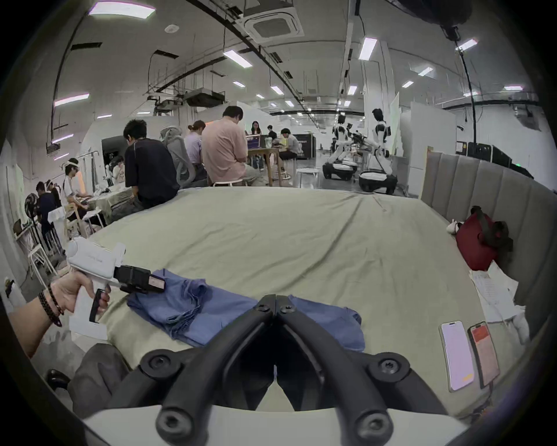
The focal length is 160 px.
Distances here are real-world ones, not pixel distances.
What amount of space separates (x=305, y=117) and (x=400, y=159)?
5680 mm

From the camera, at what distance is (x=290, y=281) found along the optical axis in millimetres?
356

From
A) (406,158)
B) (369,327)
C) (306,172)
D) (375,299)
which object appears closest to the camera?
(369,327)

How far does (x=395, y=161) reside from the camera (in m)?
2.806

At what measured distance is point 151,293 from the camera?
0.270m

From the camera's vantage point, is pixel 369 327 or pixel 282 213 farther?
pixel 282 213

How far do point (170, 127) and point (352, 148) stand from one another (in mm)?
3649

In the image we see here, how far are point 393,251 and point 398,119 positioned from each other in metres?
3.658

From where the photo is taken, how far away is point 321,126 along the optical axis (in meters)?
6.768

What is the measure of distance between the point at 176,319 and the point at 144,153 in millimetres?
1129

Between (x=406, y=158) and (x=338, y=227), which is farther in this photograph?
(x=406, y=158)

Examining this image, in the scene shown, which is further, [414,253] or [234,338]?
[414,253]

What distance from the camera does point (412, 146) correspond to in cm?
202.8

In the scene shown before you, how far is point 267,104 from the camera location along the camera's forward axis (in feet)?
22.456

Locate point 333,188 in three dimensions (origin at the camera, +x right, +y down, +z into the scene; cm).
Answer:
(104.2, -66.4, 298.5)

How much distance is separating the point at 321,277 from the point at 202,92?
23.960ft

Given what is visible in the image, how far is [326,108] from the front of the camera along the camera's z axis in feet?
21.251

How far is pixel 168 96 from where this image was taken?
4.448 m

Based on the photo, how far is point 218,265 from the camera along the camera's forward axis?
1.340 feet

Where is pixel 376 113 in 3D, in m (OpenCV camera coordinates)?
(1.704, -1.902, 2.116)

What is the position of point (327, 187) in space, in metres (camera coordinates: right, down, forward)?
(0.946, -0.690, 3.050)

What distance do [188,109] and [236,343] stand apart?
28.440ft

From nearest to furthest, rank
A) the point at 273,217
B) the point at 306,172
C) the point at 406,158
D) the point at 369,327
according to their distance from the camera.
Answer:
the point at 369,327 < the point at 273,217 < the point at 306,172 < the point at 406,158
